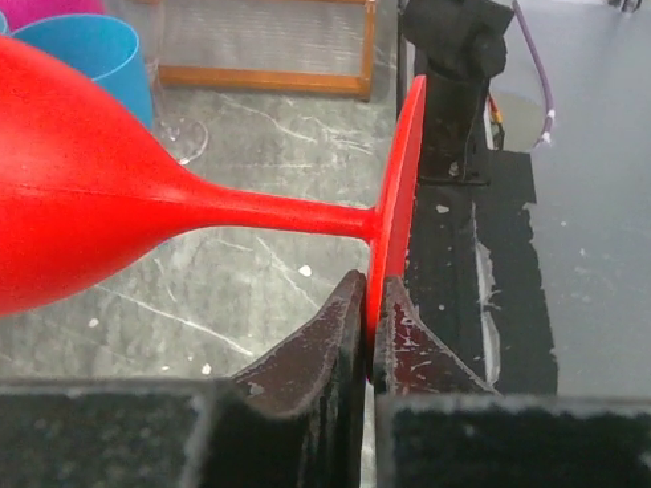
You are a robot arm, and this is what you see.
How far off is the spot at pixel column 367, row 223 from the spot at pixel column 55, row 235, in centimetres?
7.0 centimetres
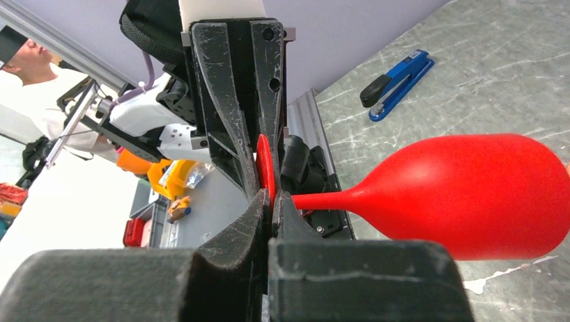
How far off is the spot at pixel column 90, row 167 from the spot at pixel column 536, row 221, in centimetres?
315.1 centimetres
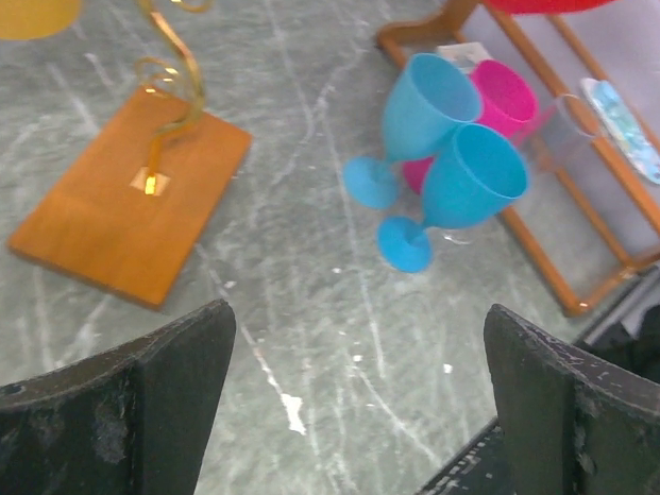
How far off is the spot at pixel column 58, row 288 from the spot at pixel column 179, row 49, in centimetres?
21.5 centimetres
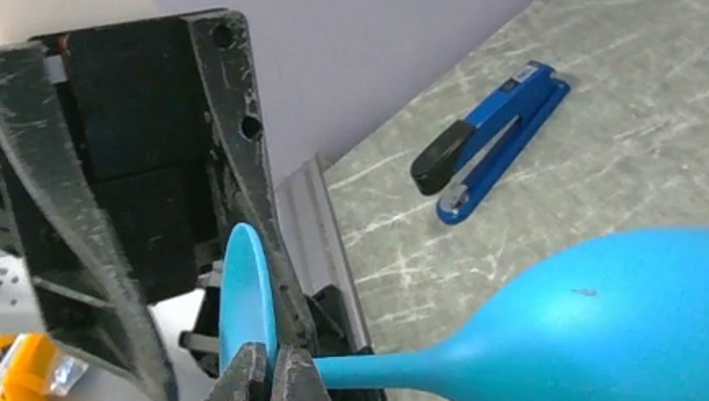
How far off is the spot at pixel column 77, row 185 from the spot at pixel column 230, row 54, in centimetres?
6.9 centimetres
